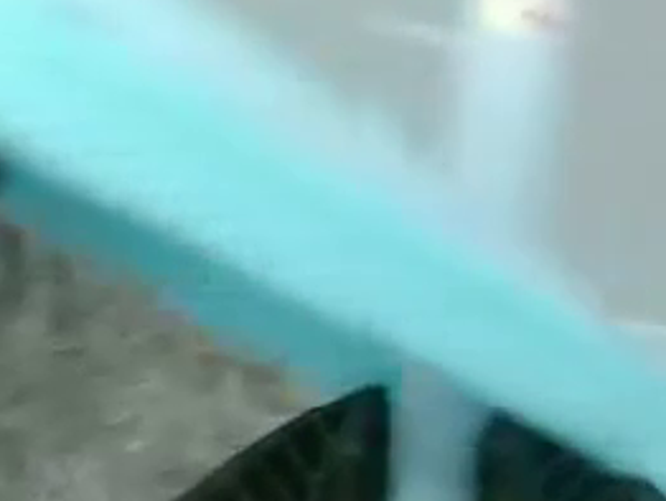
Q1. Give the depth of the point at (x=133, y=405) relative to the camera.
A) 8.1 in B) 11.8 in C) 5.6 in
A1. A)

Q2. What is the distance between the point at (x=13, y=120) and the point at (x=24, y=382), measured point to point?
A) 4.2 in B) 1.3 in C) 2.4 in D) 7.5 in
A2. A)

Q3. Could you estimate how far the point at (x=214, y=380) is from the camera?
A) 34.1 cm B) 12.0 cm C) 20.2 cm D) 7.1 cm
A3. C)

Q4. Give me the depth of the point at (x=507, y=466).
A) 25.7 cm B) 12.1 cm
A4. B)

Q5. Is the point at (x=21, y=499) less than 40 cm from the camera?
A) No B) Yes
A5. B)

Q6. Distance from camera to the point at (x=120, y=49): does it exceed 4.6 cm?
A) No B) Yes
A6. B)

